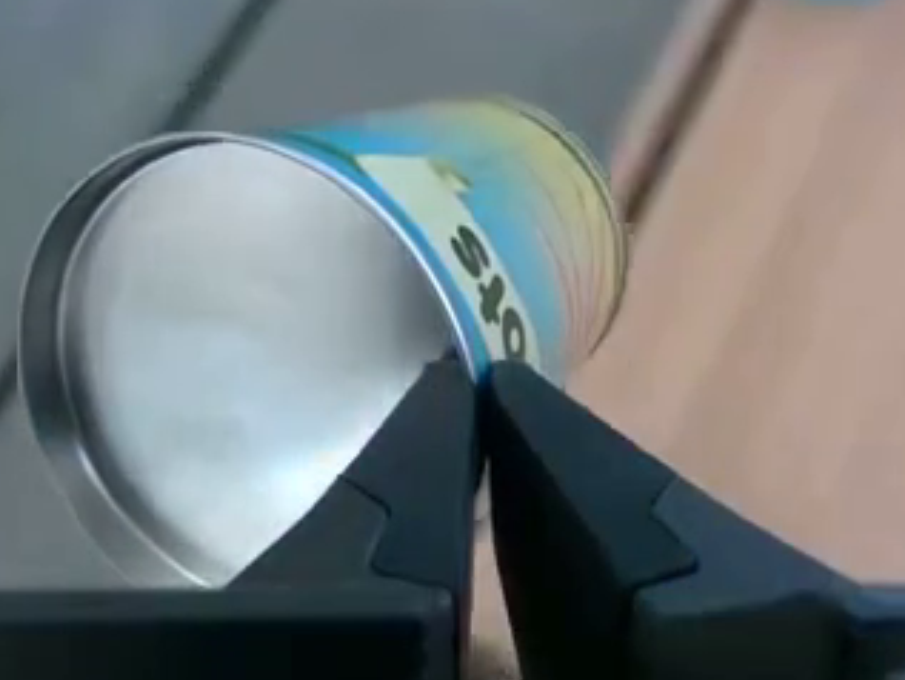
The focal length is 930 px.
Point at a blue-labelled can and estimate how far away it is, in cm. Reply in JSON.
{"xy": [278, 264], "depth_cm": 12.6}
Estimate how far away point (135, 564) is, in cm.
13.8
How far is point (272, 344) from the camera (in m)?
0.13
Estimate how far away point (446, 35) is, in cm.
173.7
